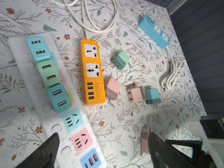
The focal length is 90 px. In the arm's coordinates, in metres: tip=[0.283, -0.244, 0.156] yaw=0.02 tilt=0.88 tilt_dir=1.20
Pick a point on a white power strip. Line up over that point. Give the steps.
White power strip: pixel (18, 49)
Where the gripper would land: (80, 127)
Gap right in the picture ≈ -0.127 m
Gap up in the picture ≈ 0.133 m
Picture right, in the arm's axes = (cos(yaw), sin(yaw)) = (cos(0.02), sin(0.02)) = (1.000, 0.020)
Picture up, in the arm's axes = (-sin(yaw), cos(yaw)) = (-0.020, 1.000)
Move = gap right × picture right + gap up × picture up = -0.127 × (1.000, 0.020) + 0.133 × (-0.020, 1.000) = (-0.130, 0.130) m
New position = tip + move = (0.283, -0.244) + (-0.130, 0.130) = (0.153, -0.114) m
Length of the move = √((-0.130)² + 0.130²) = 0.184 m
Lined up to begin with (within 0.02 m)? 0.184 ≥ 0.02, so no
